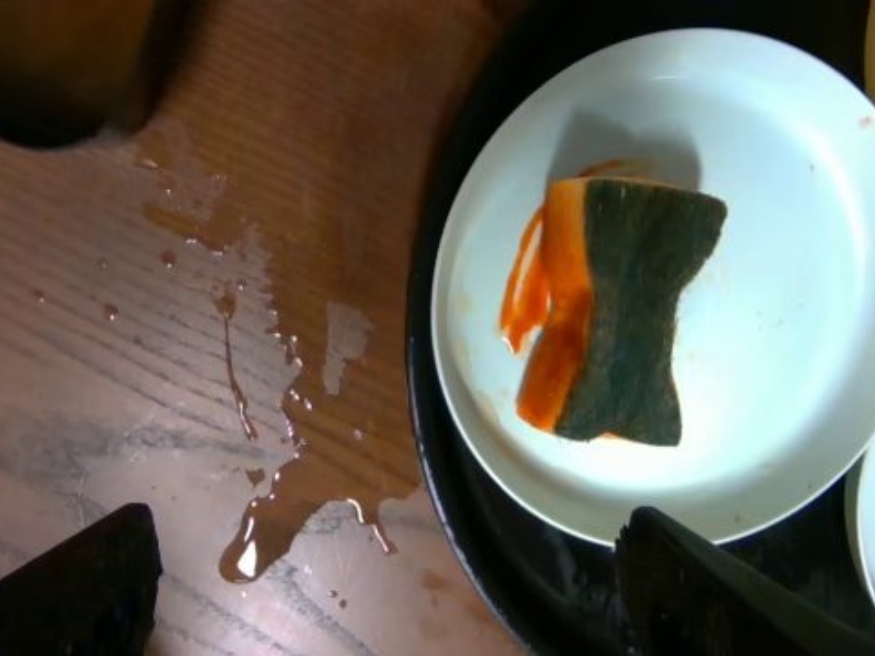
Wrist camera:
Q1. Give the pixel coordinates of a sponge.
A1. (x=622, y=310)

